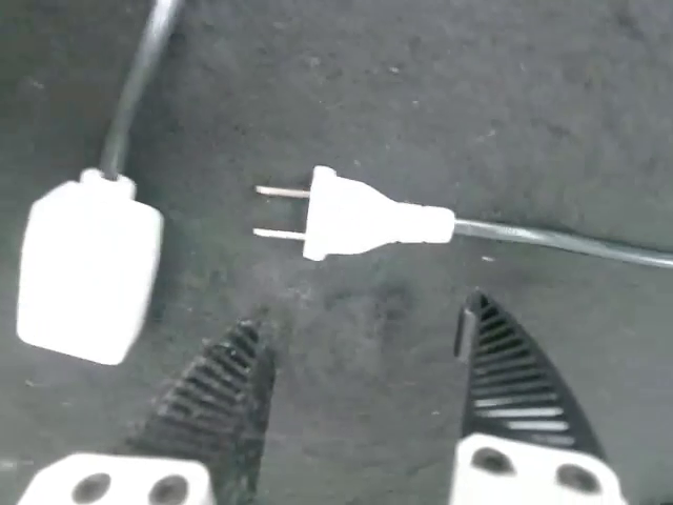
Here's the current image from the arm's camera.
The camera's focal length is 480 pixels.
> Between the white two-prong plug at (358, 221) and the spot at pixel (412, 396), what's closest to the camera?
The white two-prong plug at (358, 221)
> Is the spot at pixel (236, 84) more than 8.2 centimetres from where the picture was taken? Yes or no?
Yes
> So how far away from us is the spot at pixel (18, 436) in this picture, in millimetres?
~184 millimetres
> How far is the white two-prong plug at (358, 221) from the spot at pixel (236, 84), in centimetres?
~4.9 centimetres
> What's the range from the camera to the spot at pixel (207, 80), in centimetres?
~12.3 centimetres
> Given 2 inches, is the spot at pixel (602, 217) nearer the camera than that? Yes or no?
No
